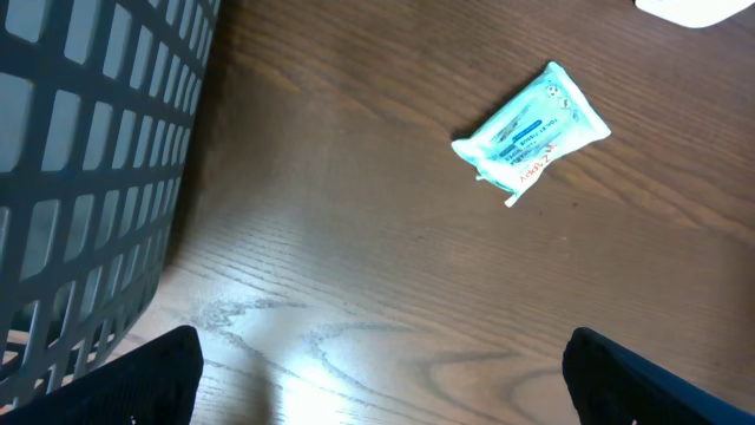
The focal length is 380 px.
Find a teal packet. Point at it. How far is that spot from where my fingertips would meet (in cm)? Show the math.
Where the fingertips would meet: pixel (375, 349), depth: about 9.5 cm
Teal packet: pixel (546, 124), depth: about 34.1 cm
Ahead = object depth - fingertip depth = 34.1 - 9.5 = 24.6 cm
Right of the fingertips: about 15.0 cm
Down from the fingertips: about -11.3 cm
Distance = sqrt(ahead^2 + right^2 + down^2) = sqrt(24.6^2 + 15.0^2 + (-11.3)^2) = 30.9 cm
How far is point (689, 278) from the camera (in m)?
0.428
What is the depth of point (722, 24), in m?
0.398
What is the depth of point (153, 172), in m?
0.227
